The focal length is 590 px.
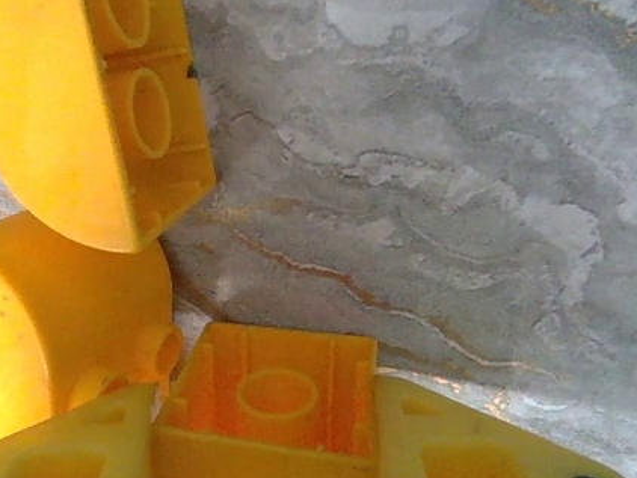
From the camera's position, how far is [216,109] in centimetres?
9.7

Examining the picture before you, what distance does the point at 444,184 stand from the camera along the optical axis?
9.6 cm

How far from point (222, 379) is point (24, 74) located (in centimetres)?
5.9

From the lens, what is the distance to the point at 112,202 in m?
0.072

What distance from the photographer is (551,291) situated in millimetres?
100

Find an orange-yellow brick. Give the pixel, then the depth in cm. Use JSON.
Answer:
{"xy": [276, 409], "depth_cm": 9.6}

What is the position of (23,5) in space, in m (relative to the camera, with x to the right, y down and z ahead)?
(-0.035, -0.027, 0.064)

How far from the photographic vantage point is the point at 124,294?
0.310 feet

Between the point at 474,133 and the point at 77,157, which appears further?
the point at 474,133

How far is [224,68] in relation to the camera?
0.311ft

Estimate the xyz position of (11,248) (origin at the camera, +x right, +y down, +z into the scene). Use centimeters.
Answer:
(-4.4, 0.1, 8.1)

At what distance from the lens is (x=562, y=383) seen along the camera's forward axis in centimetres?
10.6

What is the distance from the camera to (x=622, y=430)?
10.7cm

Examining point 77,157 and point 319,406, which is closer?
point 77,157

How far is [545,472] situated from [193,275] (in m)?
0.066

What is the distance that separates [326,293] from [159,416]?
38mm

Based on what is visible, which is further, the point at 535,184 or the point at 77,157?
the point at 535,184
